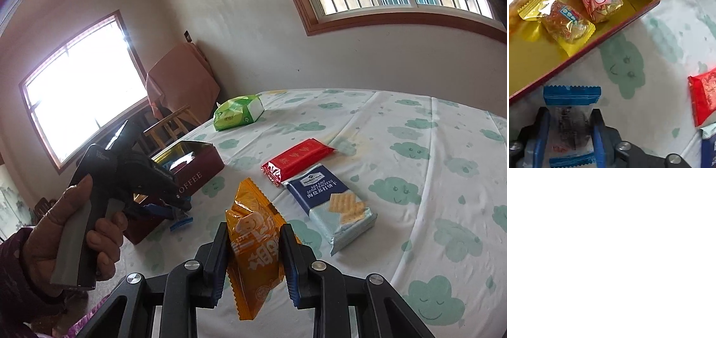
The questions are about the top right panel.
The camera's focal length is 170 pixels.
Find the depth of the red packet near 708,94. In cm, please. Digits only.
20

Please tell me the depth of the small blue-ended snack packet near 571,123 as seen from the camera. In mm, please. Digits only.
123

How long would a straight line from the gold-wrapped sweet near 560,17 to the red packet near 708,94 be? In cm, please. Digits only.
20

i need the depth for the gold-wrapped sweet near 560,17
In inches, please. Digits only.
5

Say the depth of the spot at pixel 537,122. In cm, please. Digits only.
9

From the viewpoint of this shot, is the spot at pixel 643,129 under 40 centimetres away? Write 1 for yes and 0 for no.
1

